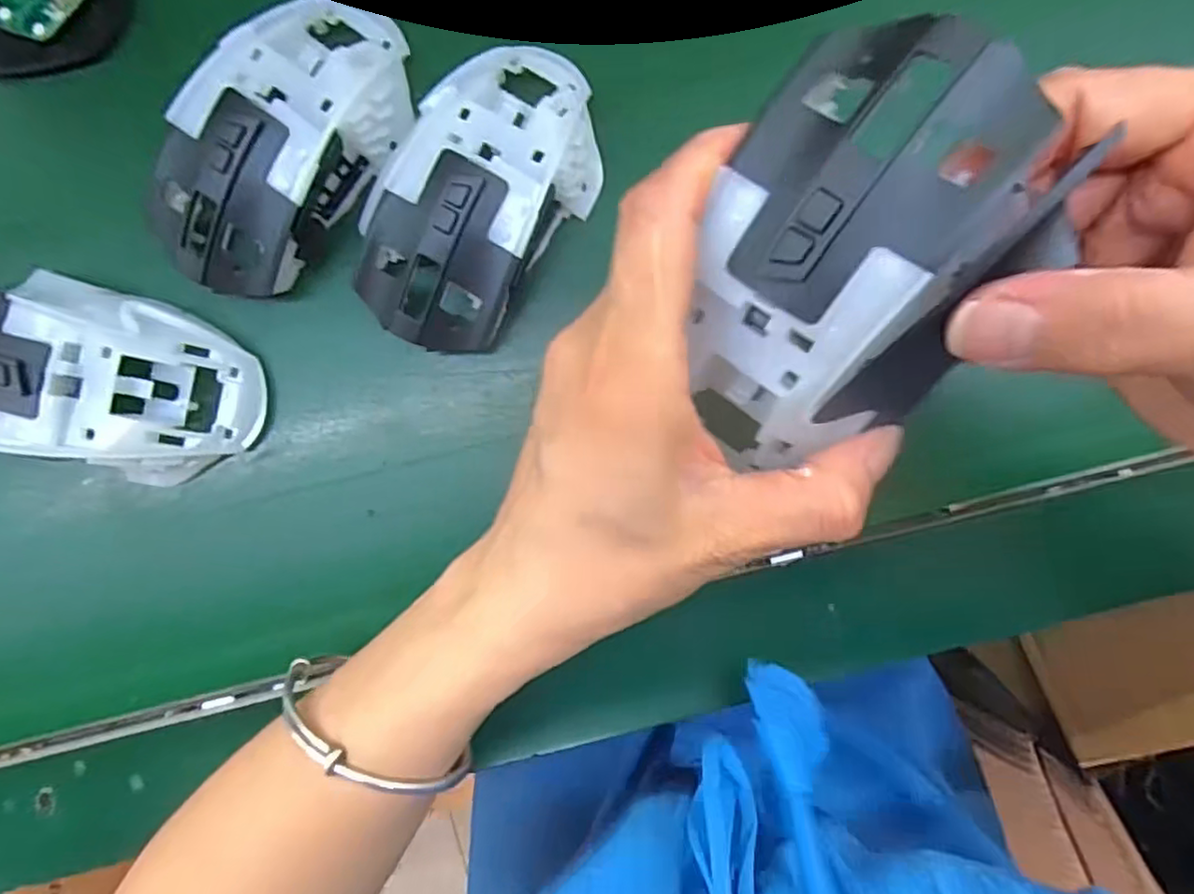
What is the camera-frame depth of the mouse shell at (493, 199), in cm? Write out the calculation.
Edges: (562, 55), (403, 340)
Physical size across the line of sight ~ 11.6 cm
Size in the image = sqrt((562 - 403)**2 + (340 - 55)**2) = 326 px
Focal length ~ 640 px
Depth = focal length * physical size / size in the image = 640 * 11.6 / 326 = 22.8 cm
